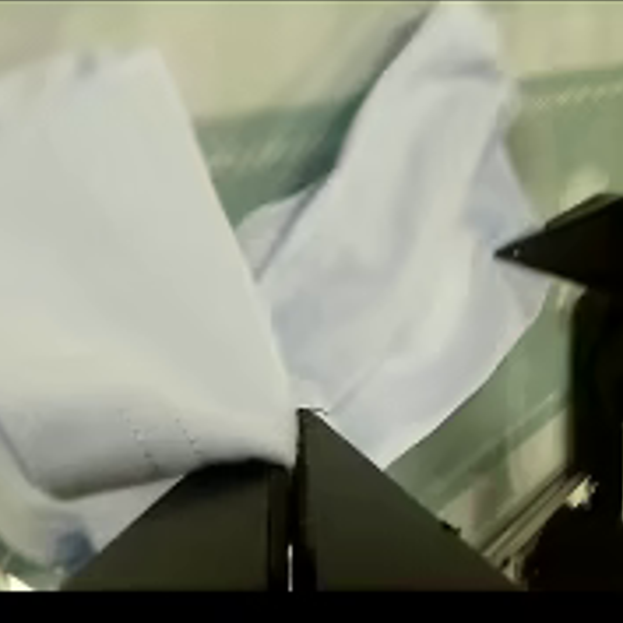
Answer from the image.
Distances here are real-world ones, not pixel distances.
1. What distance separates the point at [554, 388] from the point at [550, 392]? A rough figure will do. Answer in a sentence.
Measured in 3D, the distance from the point at [554, 388] to the point at [550, 392] is 6 mm.
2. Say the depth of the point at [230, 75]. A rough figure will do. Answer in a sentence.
The scene depth at the point at [230, 75] is 364 mm.
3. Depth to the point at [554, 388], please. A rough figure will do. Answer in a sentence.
Measured from the camera, the point at [554, 388] is 682 mm away.
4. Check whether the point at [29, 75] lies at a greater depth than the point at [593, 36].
No
